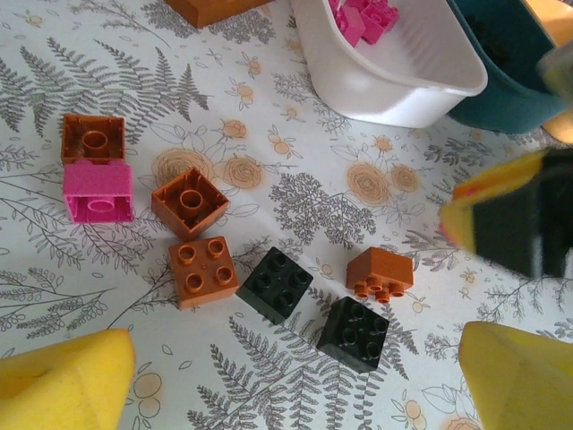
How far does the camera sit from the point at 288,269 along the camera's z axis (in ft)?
0.68

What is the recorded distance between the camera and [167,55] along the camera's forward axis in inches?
10.97

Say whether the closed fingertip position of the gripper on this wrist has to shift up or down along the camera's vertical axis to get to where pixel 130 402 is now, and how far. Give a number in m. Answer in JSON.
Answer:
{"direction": "down", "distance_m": 0.055}

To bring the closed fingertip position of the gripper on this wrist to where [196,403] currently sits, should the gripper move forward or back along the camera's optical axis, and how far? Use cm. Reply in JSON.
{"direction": "forward", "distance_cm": 8.1}

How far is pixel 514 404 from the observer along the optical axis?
2.85 inches

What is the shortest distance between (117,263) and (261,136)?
0.462 feet

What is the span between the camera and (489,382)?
0.266 ft

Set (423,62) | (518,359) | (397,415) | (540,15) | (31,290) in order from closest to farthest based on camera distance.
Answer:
(518,359) → (31,290) → (397,415) → (423,62) → (540,15)

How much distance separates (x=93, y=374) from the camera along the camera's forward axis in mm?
78

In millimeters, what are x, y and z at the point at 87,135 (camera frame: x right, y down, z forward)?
(-116, -46, 198)

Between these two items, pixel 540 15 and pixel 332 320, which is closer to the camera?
pixel 332 320

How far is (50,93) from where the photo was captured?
0.745 feet

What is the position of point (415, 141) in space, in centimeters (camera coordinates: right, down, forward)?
(12.4, -7.2, 34.0)

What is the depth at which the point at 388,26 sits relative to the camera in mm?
388

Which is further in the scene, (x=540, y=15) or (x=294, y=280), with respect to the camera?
(x=540, y=15)

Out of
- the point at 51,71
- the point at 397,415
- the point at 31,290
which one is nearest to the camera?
the point at 31,290

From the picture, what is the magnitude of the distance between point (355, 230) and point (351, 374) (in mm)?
100

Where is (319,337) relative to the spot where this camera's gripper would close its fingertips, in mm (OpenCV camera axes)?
(16, 40, 120)

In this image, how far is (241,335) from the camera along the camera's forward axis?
0.20 metres

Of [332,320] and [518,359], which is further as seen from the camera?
[332,320]

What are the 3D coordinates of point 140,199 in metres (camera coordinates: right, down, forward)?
(-0.092, -0.010, 0.215)

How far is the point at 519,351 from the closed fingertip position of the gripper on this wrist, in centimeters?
5.1

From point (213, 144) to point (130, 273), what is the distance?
10.9 centimetres

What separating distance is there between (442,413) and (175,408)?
163mm

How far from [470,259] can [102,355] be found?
0.29 meters

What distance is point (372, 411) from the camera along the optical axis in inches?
7.98

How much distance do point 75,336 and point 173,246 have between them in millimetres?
63
